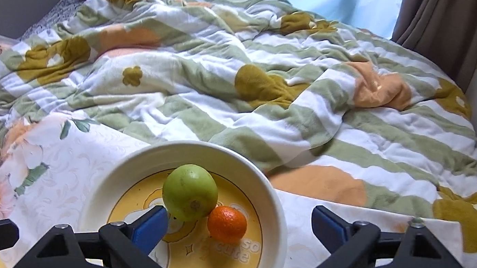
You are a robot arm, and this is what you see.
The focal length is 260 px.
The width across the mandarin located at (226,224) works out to 0.035 metres.
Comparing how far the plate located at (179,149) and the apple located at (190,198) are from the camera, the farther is the plate.
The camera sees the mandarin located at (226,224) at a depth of 0.212 metres.
